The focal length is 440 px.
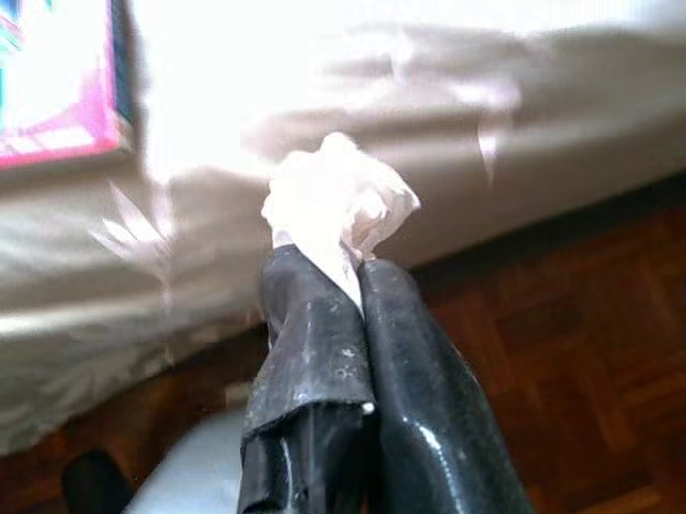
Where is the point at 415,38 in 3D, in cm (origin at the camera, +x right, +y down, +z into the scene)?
(3.8, -10.9, 22.1)

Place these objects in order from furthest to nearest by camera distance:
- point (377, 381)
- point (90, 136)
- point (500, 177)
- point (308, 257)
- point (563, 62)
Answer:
point (500, 177), point (563, 62), point (90, 136), point (308, 257), point (377, 381)

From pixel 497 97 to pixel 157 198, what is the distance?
0.190 m

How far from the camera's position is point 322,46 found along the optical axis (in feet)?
0.722

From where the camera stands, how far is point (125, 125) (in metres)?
0.213

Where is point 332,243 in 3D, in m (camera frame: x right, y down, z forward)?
(-0.002, -0.001, 0.083)

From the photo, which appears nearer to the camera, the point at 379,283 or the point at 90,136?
the point at 379,283

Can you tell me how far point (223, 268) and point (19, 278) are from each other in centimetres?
10.2

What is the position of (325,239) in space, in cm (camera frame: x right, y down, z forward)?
(-0.3, -0.2, 8.4)

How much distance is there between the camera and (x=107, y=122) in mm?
207

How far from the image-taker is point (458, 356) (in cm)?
6.4

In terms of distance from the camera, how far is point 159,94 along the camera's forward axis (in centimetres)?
21.5

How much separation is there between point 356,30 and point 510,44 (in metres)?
0.082

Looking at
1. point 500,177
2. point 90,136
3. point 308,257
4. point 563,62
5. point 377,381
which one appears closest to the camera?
point 377,381

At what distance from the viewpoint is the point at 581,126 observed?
26.4cm

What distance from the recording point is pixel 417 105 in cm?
22.7

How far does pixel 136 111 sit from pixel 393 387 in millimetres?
211

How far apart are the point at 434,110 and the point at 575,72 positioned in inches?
3.31

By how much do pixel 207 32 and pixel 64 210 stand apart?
0.116 metres

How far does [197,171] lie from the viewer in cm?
22.0

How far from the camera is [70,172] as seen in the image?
21.4cm

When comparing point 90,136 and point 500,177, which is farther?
point 500,177

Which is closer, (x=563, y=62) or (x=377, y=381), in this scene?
(x=377, y=381)
